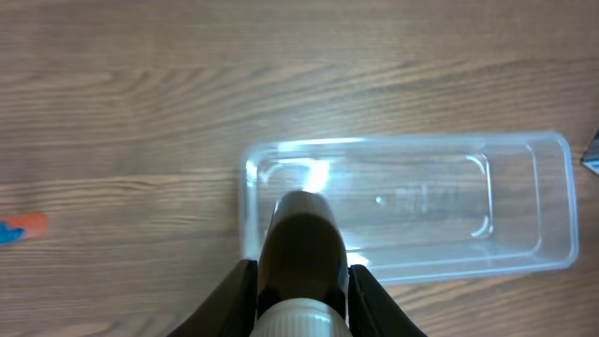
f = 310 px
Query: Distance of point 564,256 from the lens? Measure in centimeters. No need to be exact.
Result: Roughly 40 cm from the viewpoint.
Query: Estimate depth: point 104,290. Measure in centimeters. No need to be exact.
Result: Maybe 34 cm.
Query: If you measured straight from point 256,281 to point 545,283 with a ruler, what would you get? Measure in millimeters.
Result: 465 mm
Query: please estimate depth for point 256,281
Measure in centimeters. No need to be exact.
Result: Looks like 9 cm.
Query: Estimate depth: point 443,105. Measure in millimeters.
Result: About 391 mm from the camera.
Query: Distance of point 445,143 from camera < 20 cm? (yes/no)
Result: No
